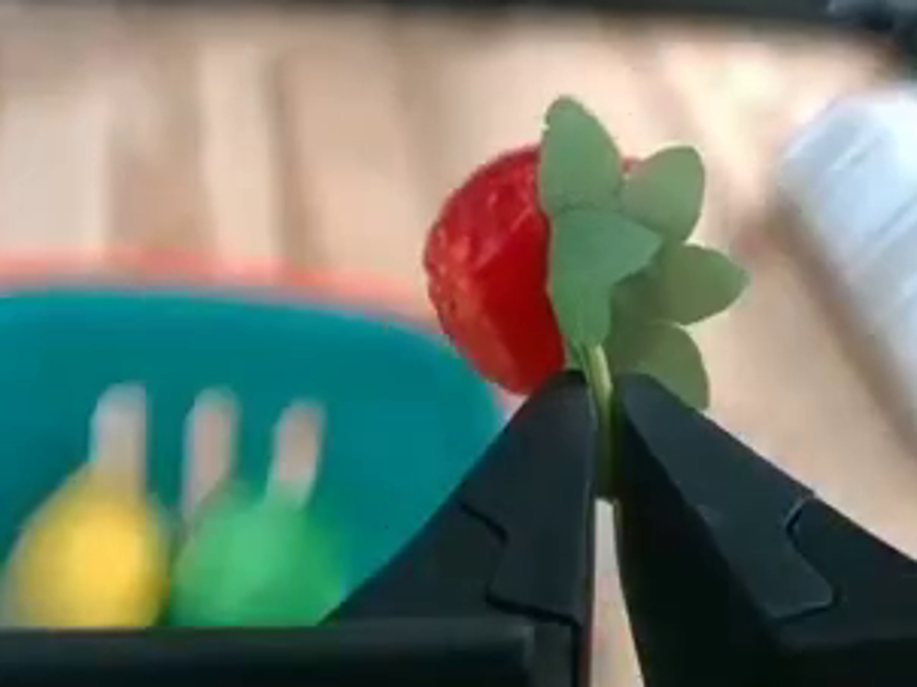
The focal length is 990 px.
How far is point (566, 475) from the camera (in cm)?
7.8
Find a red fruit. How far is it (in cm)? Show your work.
Location: (490, 229)
Endpoints: (479, 171), (502, 385)
Size in the image = √((502 - 479)² + (385 - 171)²) = 215 px
True size ≈ 3.0 cm
Distance = focal length · true size / size in the image = 990 · 3.0 / 215 = 13.8 cm
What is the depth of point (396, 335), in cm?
28.9
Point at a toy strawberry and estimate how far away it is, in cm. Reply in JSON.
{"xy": [572, 281], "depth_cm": 11.9}
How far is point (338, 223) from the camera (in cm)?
44.0
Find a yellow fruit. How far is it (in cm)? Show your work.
Location: (86, 569)
Endpoints: (13, 551), (168, 551)
Size in the image = 168 - 13 = 155 px
True size ≈ 4.1 cm
Distance = focal length · true size / size in the image = 990 · 4.1 / 155 = 26.2 cm
